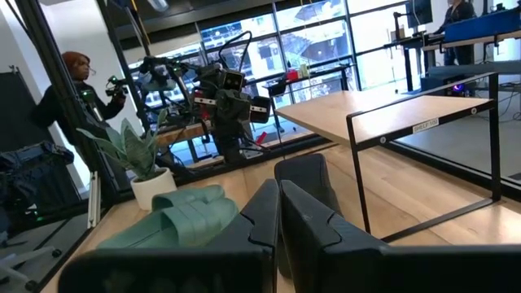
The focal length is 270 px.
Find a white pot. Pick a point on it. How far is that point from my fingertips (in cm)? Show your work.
Where the fingertips would meet: at (284, 192), depth ≈ 10.9 cm
White pot: at (158, 185), depth ≈ 64.7 cm
Forward = object depth - fingertip depth = 64.7 - 10.9 = 53.8 cm
Right of the fingertips ≈ -25.6 cm
Down from the fingertips ≈ 7.6 cm
Total distance = sqrt(forward^2 + right^2 + down^2) = sqrt(53.8^2 + (-25.6)^2 + 7.6^2) = 60.1 cm
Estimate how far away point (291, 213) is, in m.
0.09
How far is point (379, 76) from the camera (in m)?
4.50
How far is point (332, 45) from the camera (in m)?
4.50
